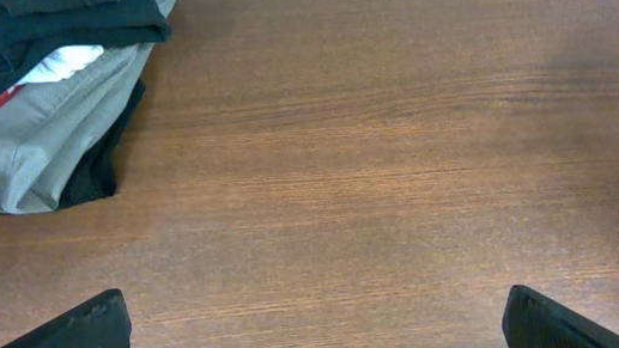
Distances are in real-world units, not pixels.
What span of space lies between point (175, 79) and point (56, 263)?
20.7 cm

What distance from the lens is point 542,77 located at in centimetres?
39.7

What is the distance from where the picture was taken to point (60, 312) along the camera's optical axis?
32.3 cm

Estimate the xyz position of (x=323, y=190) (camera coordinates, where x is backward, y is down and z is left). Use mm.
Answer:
(-356, 15, -13)

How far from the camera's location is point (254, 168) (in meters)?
0.368

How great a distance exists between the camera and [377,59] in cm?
41.4

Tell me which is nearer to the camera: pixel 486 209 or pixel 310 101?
pixel 486 209

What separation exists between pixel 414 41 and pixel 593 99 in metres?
0.191

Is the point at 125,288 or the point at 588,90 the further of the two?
the point at 588,90

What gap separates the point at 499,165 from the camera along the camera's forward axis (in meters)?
0.359

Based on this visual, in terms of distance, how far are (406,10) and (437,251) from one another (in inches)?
10.96

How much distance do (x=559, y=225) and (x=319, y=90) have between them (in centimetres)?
25.7

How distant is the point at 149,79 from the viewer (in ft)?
1.363

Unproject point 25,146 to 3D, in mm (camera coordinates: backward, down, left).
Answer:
(-308, -22, 222)

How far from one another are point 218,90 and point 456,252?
0.280 m

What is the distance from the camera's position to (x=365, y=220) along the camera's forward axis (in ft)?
1.127

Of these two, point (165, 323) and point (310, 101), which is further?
point (310, 101)

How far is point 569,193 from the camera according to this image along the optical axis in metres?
0.345

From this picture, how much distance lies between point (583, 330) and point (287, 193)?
297 millimetres

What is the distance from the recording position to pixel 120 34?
335 millimetres

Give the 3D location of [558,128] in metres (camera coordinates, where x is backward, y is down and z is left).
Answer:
(-0.372, -0.045, -0.244)
